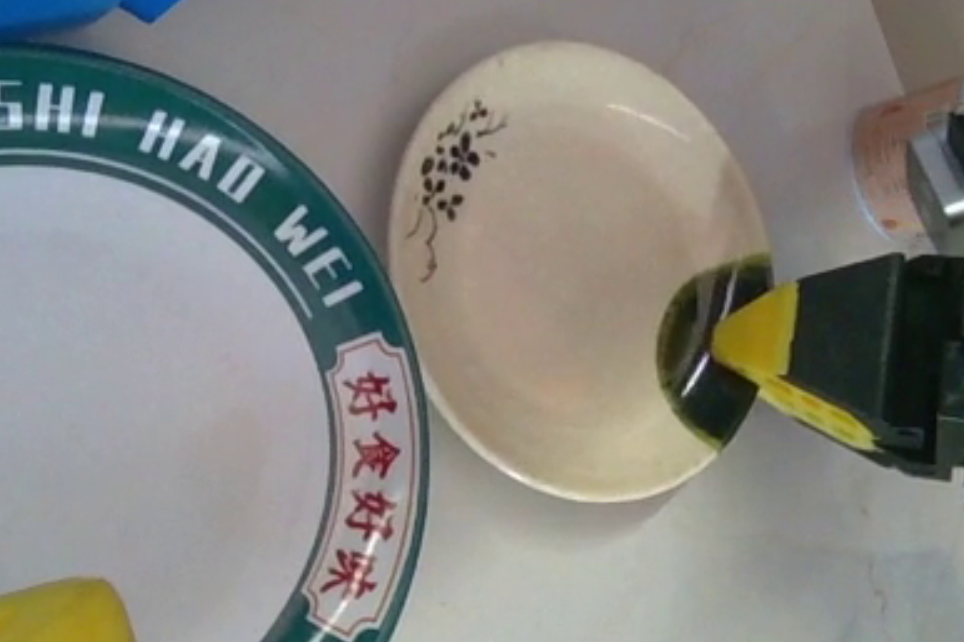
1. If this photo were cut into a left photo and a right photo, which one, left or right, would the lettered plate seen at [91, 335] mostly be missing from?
right
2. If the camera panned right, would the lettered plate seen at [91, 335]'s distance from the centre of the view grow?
yes
